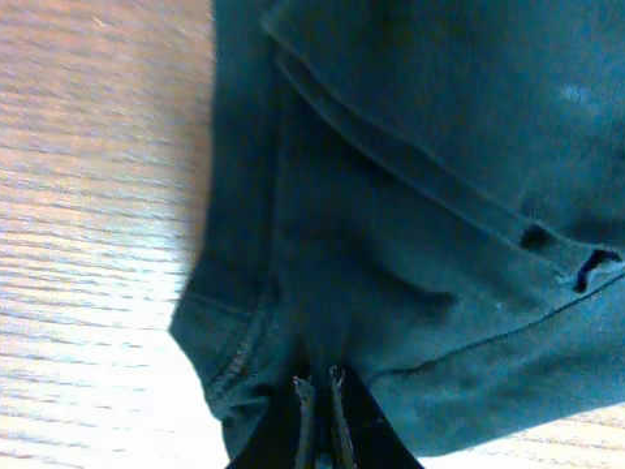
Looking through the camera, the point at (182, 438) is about 13.0 centimeters away.
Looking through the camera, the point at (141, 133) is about 11.3 centimeters away.
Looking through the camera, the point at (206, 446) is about 13.1 centimeters away.
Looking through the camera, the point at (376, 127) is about 11.7 centimeters away.
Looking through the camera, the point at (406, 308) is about 12.3 centimeters away.
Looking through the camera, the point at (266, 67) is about 11.2 centimeters away.
